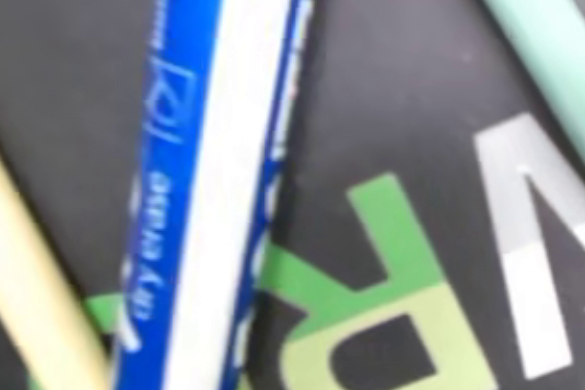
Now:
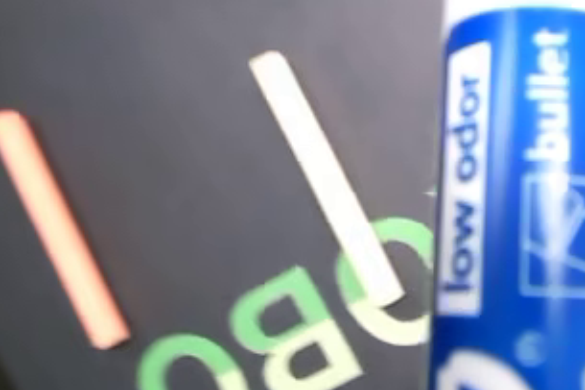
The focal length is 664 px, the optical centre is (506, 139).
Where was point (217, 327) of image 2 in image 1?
out of view
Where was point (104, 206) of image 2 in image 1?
out of view
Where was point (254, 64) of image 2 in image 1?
out of view
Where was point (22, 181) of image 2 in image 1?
out of view
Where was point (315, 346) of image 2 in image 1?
out of view
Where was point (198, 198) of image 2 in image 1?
out of view
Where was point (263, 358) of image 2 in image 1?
out of view
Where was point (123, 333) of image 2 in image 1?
out of view
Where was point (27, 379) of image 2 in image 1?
out of view
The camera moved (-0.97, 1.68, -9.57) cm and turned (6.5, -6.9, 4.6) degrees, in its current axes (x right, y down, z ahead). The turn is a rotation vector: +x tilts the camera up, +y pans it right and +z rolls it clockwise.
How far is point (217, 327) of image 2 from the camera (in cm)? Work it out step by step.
In image 1: out of view, so can't triangulate
Depth by eye ≈ 22.0 cm
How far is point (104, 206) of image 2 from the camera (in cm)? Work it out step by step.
In image 1: out of view, so can't triangulate
Depth by eye ≈ 22.0 cm
